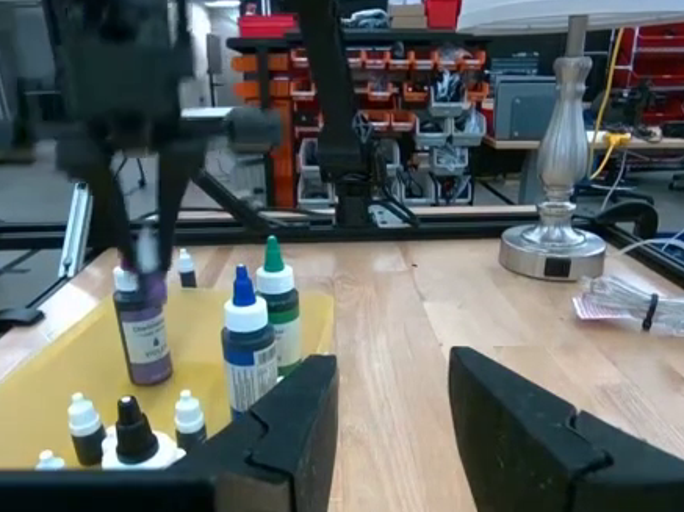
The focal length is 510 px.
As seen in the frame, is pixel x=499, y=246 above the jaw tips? Yep.
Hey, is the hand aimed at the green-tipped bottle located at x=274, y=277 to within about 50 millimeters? Nope.
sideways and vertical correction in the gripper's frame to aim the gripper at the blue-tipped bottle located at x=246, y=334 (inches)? Left by 2.8 inches, down by 3.4 inches.
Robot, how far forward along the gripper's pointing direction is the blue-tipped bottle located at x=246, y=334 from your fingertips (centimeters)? 18.5 centimeters.
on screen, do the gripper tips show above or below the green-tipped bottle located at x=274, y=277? Below.
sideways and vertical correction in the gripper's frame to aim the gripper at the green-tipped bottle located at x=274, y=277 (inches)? Left by 2.4 inches, down by 2.8 inches.
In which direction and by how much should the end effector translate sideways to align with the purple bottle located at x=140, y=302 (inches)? Left by 6.5 inches.
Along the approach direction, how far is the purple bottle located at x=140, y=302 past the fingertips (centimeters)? 25.0 centimeters.
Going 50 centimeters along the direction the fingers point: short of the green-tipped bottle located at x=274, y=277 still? Nope.
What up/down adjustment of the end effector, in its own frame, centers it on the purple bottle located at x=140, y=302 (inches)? Down by 3.7 inches.
